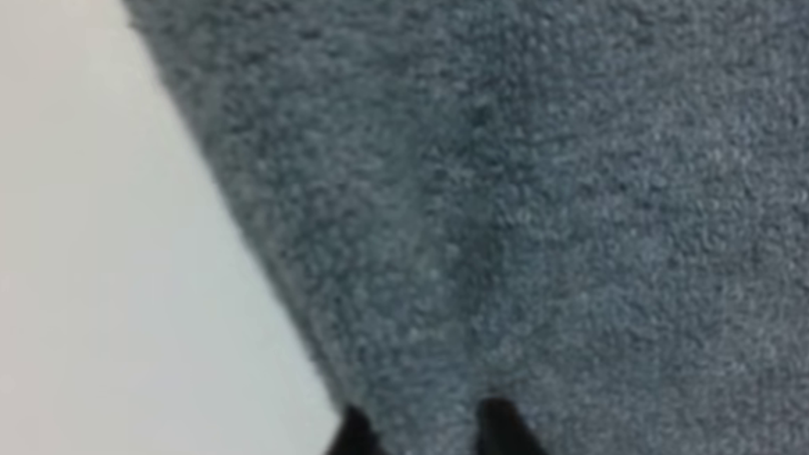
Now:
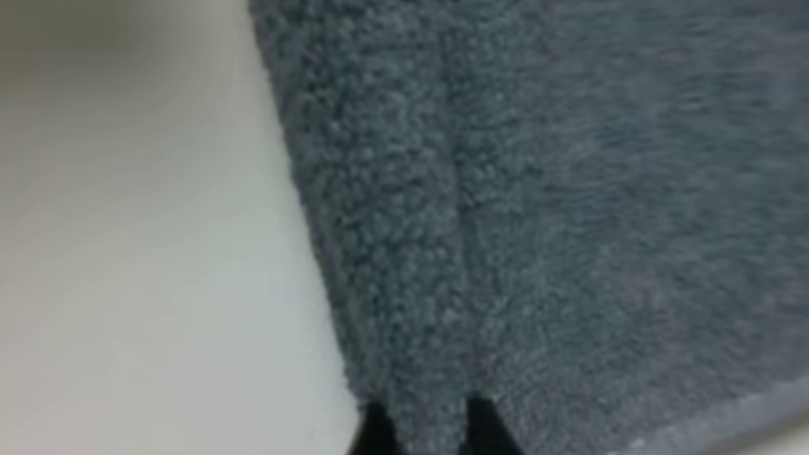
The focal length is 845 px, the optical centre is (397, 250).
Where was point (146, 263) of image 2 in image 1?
out of view
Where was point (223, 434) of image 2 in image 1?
out of view
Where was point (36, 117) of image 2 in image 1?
out of view
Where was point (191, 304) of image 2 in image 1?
[32, 322]
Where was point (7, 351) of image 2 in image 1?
out of view
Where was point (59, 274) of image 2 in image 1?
out of view
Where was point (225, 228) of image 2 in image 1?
[96, 206]
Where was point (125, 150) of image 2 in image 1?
out of view
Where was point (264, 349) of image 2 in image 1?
[148, 406]
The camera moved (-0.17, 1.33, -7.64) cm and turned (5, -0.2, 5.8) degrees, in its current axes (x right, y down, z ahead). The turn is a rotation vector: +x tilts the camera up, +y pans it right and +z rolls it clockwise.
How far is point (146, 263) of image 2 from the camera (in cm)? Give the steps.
Same point in image 1: out of view, so can't triangulate
Estimated depth ≈ 19.5 cm
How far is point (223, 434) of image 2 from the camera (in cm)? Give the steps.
Same point in image 1: out of view, so can't triangulate
Estimated depth ≈ 19.8 cm
